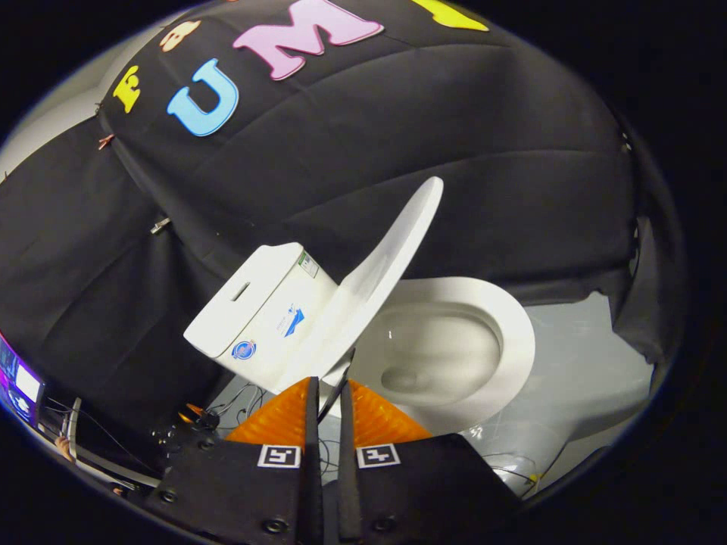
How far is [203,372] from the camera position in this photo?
3.561 ft

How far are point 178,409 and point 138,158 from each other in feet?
5.220

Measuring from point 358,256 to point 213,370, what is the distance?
1.152 m

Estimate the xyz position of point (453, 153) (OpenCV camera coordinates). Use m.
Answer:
(0.235, -0.340, 0.528)

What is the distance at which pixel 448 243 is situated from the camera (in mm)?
731

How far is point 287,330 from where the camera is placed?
1.704ft

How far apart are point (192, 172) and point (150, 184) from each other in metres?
0.352

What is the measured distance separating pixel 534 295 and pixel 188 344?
1583 millimetres

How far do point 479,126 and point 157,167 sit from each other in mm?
1332

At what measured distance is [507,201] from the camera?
0.566 m

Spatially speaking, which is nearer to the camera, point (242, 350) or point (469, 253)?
point (242, 350)

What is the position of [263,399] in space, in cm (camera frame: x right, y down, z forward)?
(-47.5, 72.7, 101.0)

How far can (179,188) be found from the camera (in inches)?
34.13

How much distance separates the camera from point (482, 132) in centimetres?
45.6

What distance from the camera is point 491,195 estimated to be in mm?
573

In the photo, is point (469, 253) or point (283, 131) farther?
point (469, 253)

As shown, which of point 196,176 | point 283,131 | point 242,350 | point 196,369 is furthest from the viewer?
point 196,369

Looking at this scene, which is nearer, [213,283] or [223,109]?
[223,109]

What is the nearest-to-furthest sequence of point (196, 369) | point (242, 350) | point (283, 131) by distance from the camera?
point (242, 350), point (283, 131), point (196, 369)

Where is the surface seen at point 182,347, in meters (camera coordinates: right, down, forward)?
(-0.926, 0.449, 0.983)

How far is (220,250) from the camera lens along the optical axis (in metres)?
1.118

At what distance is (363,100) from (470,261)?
2.040ft

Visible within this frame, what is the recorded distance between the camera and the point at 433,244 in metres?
0.752
